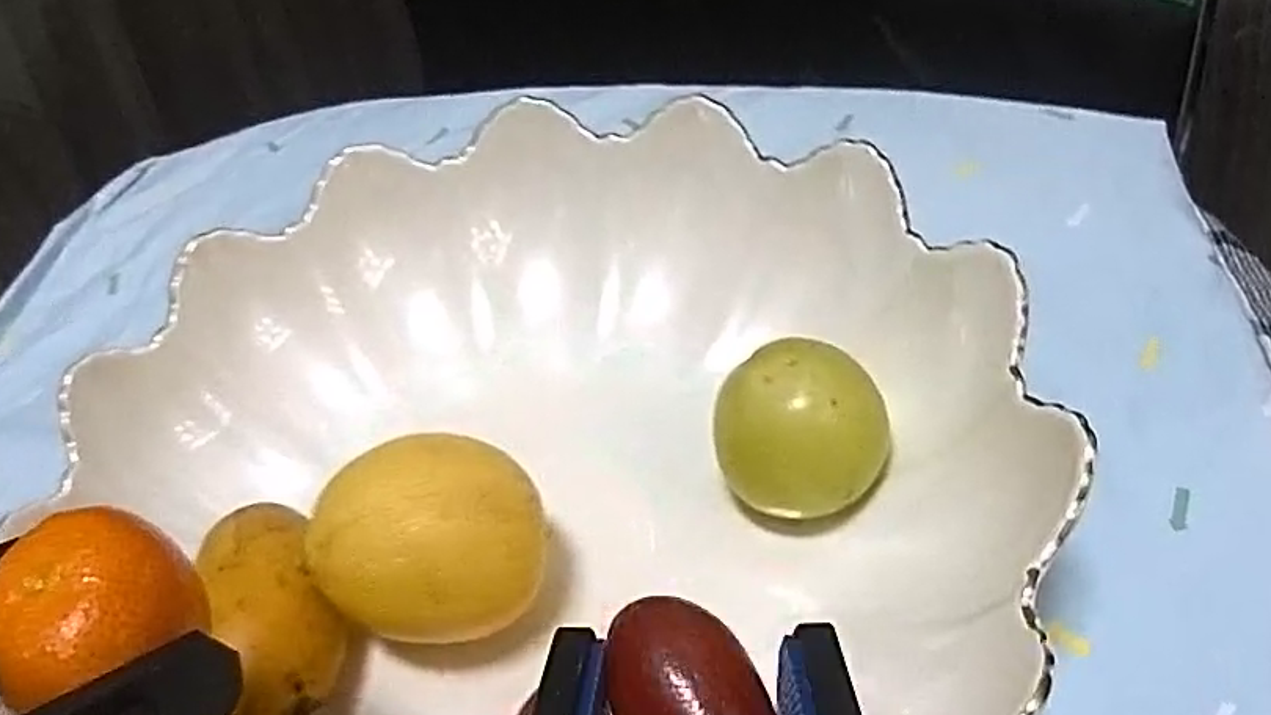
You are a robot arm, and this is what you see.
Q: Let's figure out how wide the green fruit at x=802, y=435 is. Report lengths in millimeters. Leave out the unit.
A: 46
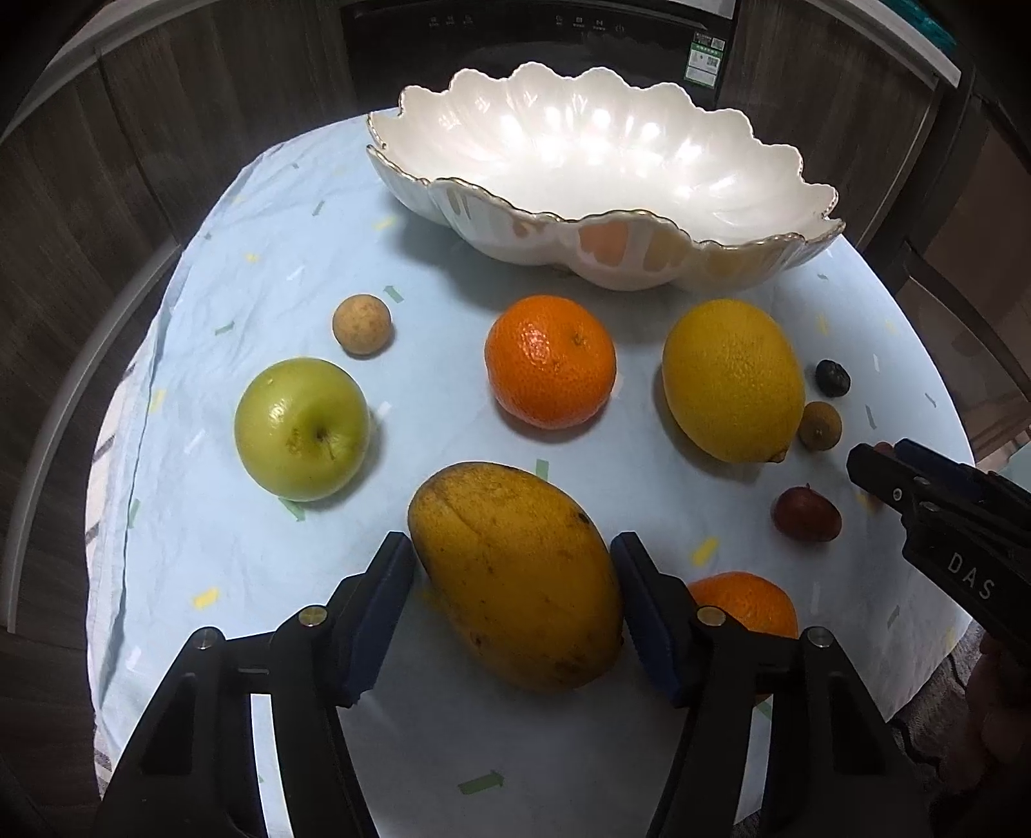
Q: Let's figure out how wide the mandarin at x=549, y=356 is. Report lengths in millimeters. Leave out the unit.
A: 44
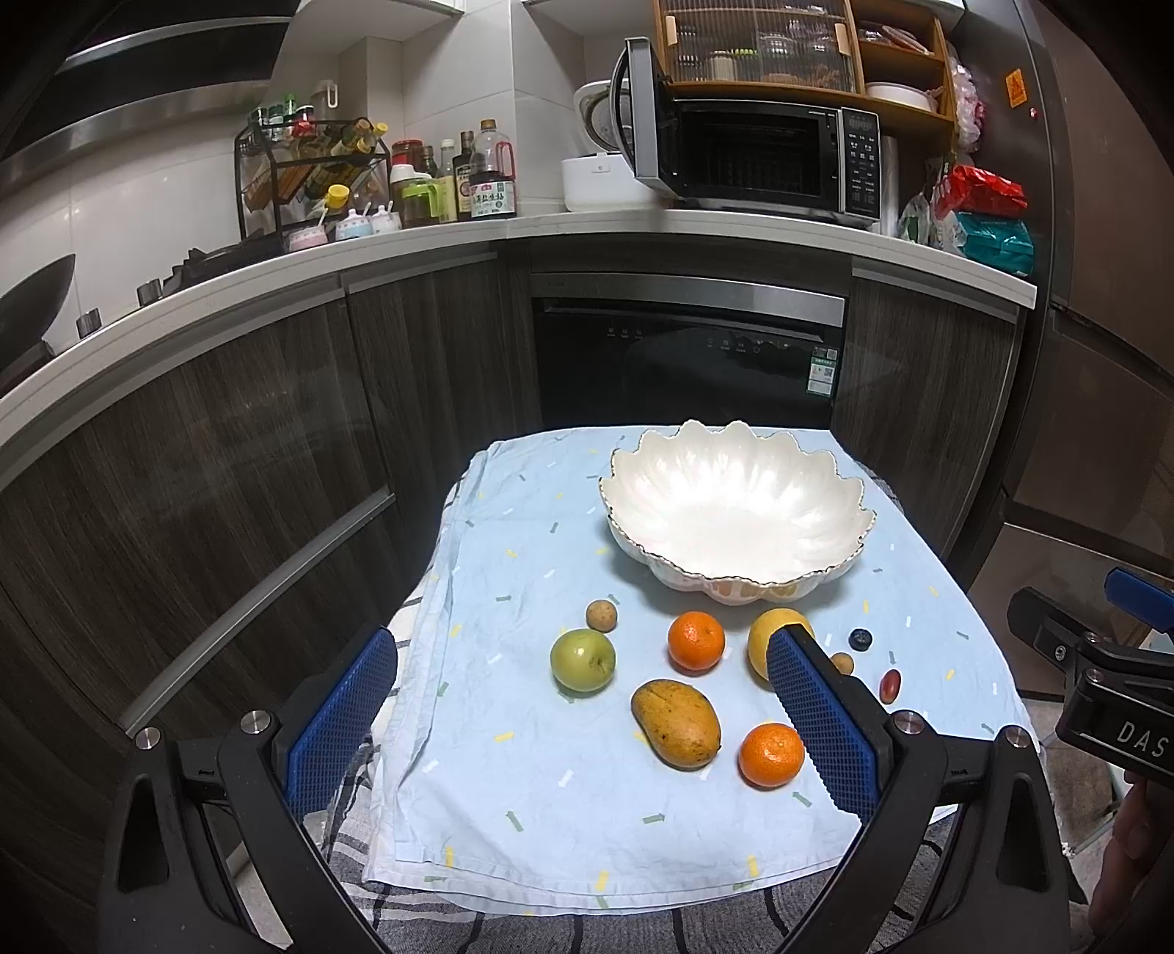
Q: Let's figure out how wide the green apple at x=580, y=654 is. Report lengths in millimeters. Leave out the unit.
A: 47
